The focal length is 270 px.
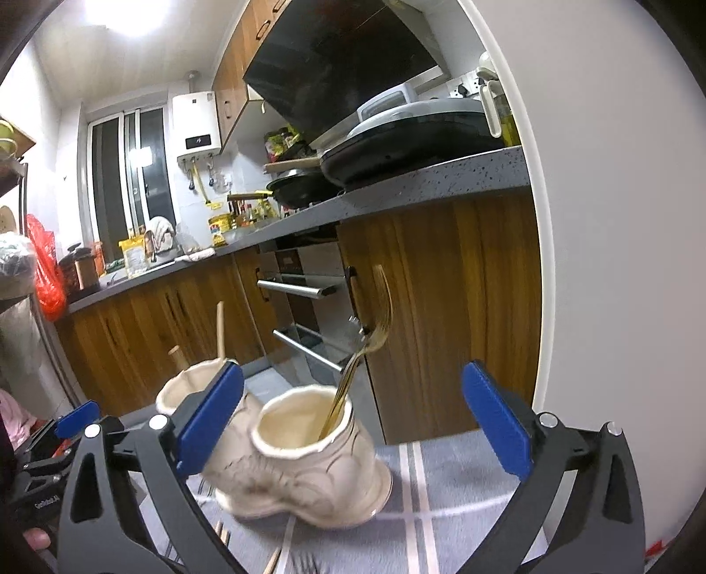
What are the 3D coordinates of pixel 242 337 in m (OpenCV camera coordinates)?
(-0.628, 0.281, 1.491)

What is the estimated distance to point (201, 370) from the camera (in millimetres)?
225

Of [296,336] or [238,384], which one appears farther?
[296,336]

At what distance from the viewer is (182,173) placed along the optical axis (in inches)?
64.02

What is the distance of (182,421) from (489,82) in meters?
0.39

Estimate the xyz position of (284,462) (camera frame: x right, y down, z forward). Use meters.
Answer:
(-0.044, 0.117, 0.153)

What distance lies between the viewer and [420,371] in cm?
49.1

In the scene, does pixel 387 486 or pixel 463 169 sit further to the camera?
pixel 463 169

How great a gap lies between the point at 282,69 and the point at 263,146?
871 mm

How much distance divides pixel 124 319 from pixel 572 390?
5.402 ft

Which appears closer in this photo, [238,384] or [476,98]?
[238,384]

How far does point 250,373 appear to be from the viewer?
1.53 meters

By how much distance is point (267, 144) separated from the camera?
5.006ft

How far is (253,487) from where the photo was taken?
171mm

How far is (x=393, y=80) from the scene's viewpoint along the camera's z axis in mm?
788

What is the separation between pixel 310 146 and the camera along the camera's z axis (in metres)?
1.38

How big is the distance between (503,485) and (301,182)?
114.6 centimetres
